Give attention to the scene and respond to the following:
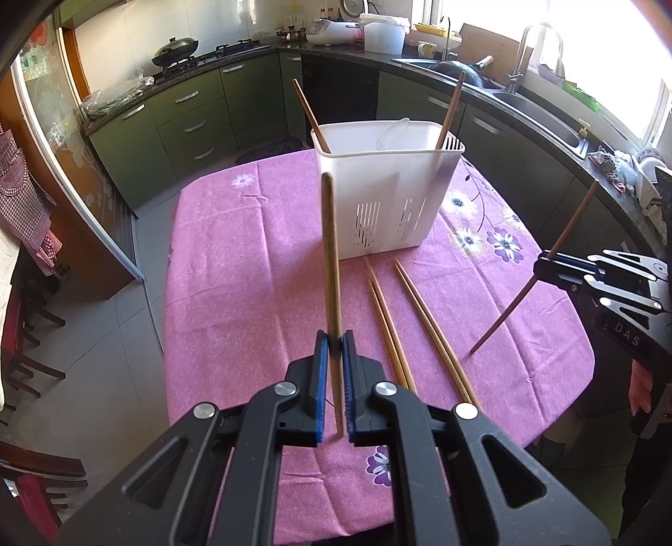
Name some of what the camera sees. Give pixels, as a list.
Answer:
- black wok [174, 46]

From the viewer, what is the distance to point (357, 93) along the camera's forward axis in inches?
37.71

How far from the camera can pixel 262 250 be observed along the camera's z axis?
34.0cm

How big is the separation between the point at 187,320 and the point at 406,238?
29.6cm

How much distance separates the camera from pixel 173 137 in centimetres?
120.1

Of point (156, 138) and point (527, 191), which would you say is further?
point (156, 138)

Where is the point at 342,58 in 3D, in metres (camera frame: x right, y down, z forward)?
(0.043, -0.985, 0.863)

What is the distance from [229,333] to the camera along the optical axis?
278 millimetres

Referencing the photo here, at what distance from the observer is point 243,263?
13.01 inches

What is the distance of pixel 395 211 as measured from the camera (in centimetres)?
26.6

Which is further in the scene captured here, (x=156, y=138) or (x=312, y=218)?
(x=156, y=138)

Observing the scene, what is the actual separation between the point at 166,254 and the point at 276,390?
1506 millimetres

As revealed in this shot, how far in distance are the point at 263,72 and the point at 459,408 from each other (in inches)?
72.33

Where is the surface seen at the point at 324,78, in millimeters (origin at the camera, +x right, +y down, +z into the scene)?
(-45, -1022, 1051)

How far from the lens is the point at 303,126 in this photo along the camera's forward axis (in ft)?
4.984

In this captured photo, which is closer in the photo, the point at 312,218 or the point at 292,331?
the point at 292,331

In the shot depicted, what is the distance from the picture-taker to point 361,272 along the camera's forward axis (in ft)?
1.052

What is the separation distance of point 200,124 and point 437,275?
1653mm
